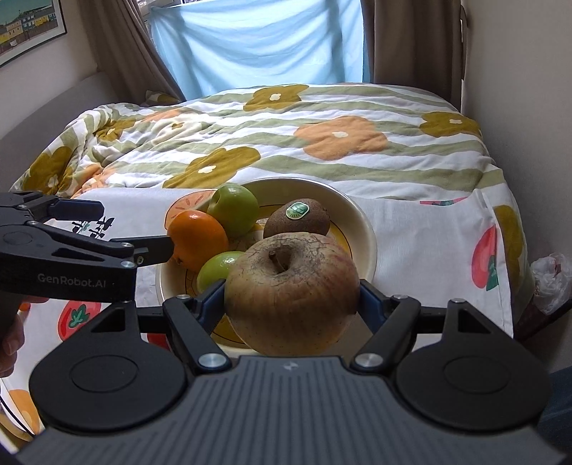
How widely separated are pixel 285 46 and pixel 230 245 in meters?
1.426

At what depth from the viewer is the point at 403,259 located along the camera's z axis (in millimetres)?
237

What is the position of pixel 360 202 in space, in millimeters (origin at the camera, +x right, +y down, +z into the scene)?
(82, -21, 301)

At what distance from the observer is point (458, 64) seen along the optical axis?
914 mm

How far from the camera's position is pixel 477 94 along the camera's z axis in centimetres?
85.7

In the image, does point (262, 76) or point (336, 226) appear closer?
point (336, 226)

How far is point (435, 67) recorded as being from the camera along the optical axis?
1024 millimetres

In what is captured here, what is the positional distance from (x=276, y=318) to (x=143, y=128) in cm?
128.4

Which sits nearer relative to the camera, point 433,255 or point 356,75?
point 433,255

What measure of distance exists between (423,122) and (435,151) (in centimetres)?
21.1

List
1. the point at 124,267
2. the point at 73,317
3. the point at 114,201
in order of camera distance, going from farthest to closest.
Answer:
the point at 114,201
the point at 73,317
the point at 124,267

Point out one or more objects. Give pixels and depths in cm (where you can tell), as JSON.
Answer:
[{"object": "plastic bag", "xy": [551, 275]}, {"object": "cream bowl", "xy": [368, 236], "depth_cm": 22.1}, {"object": "large brownish apple", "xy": [291, 290], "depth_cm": 10.3}]

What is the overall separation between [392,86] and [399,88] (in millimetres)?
71

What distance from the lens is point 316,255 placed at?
0.115m

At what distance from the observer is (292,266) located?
11.4cm

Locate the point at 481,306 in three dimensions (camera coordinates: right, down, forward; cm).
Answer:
(15.5, 6.9, 16.5)

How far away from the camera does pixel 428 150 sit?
25.97 inches

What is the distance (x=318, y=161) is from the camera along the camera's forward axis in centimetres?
69.5
